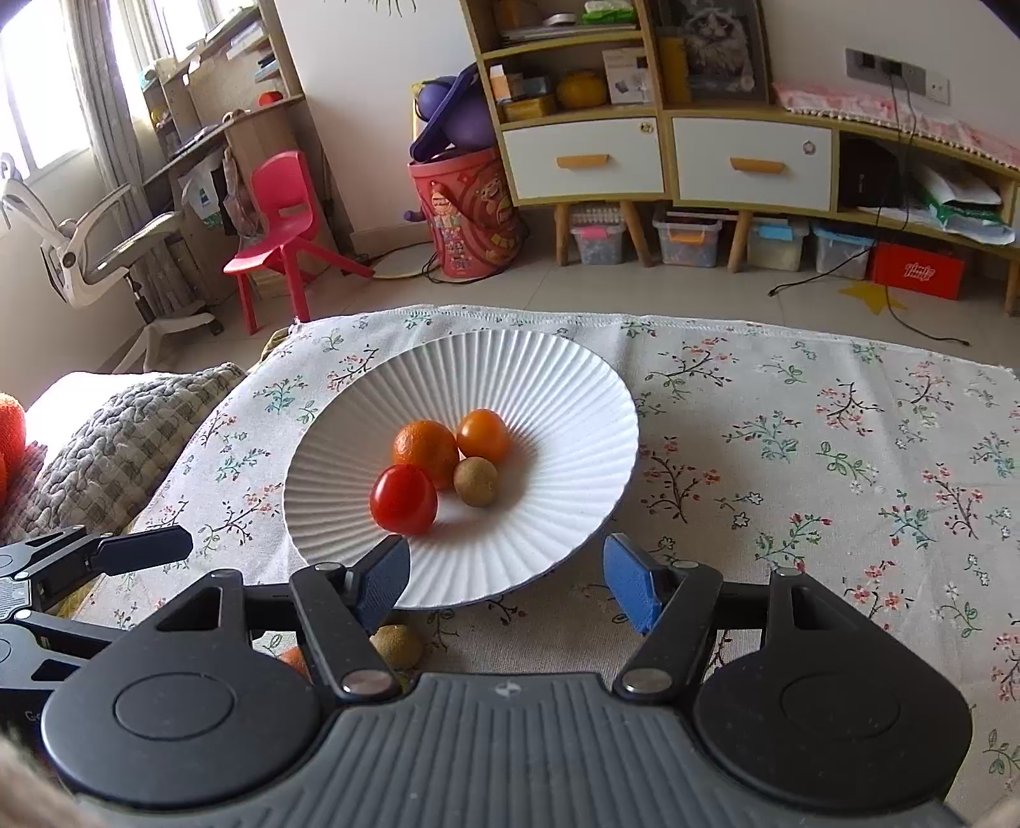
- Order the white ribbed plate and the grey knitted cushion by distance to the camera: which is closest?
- The white ribbed plate.
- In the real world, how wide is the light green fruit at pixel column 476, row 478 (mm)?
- 24 mm.
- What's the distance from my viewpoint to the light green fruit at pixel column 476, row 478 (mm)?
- 255 mm.
